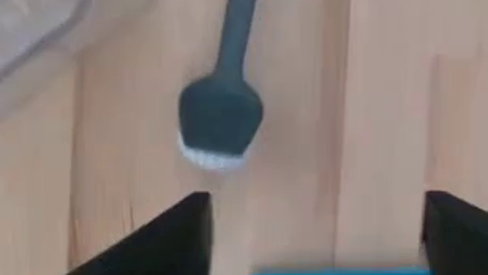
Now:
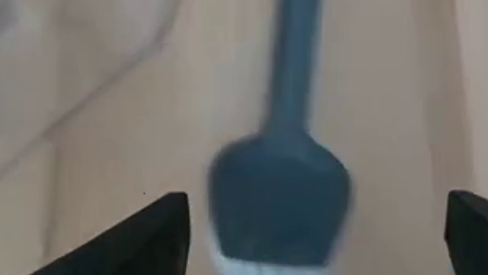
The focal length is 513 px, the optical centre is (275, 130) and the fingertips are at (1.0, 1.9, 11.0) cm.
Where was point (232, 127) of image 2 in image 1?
[195, 60]
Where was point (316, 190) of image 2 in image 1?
[243, 114]
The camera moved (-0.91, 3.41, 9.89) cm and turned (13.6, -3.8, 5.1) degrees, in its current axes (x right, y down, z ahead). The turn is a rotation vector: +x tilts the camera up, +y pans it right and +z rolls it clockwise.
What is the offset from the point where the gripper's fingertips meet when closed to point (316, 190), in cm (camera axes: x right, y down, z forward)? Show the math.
Same point in image 1: (243, 114)
Lens distortion: small
Corrected for the turn = (243, 114) rotated by (-13.6, 3.8, -5.1) degrees = (281, 239)
Shift in y = 239 − 190 = 49 px
Pixels from centre = 239 − 130 = 109 px
Depth = (focal length × move down − pixels from centre × move ahead) ÷ shift = (513 × 3.41 − 109 × 9.89) ÷ 49 = (1749.33 − 1078.01) ÷ 49 = 671.32 ÷ 49 = 13.7 cm
Right of the camera = (x − centre x) × depth ÷ focal length = (316 − 275) × 13.7 ÷ 513 = 1.1 cm
Down from the camera = (y − centre y) × depth ÷ focal length = (190 − 130) × 13.7 ÷ 513 = 1.6 cm
Offset = (right, down, depth) − fingertips = (1.1, 1.6, 13.7) − (1.0, 1.9, 11.0) = (0.1, -0.3, 2.7) cm
Between the fingers? no
